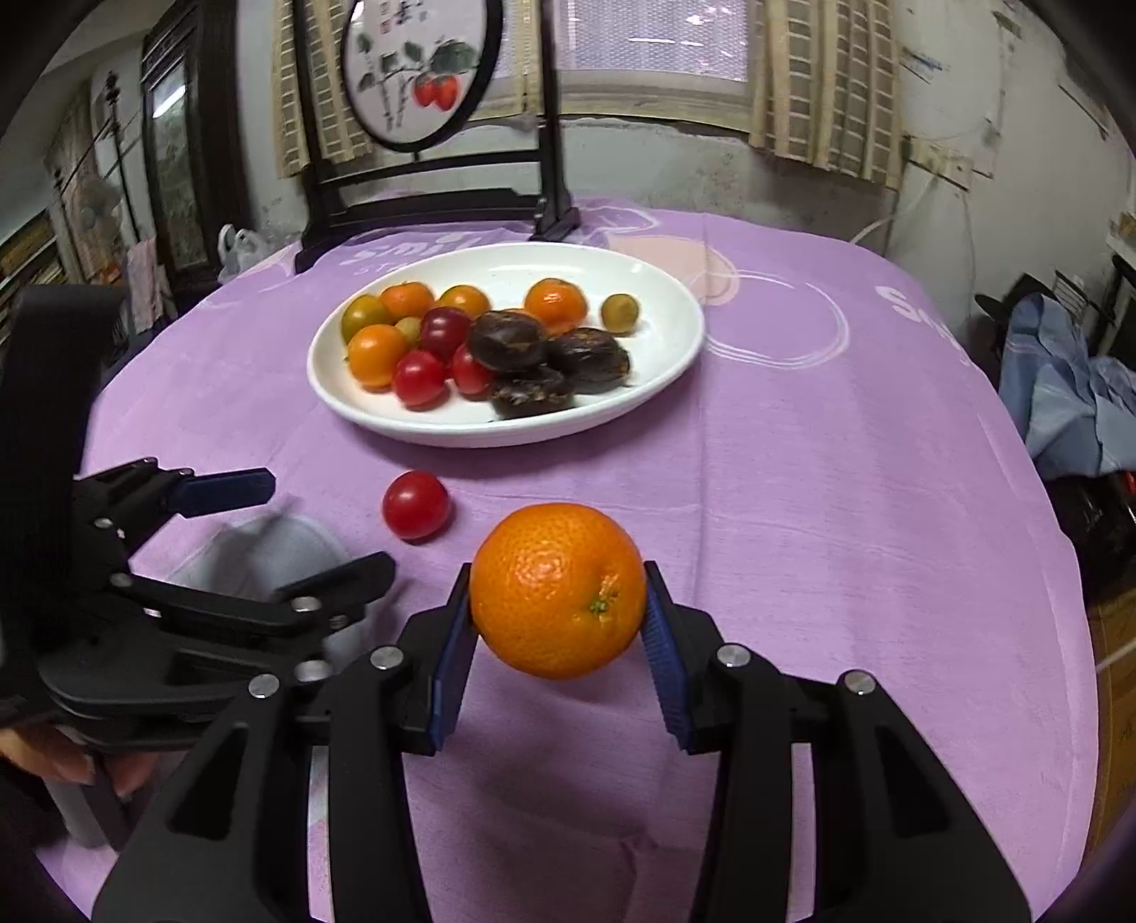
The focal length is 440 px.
From the image, the width of the big orange seen at [558, 581] is estimated at 4 centimeters.
Along the camera's viewing axis, the purple cloth seen at [834, 485] is 19 centimeters out.
Of the big orange seen at [558, 581] and the white plate seen at [664, 344], the one with the larger depth is the white plate.
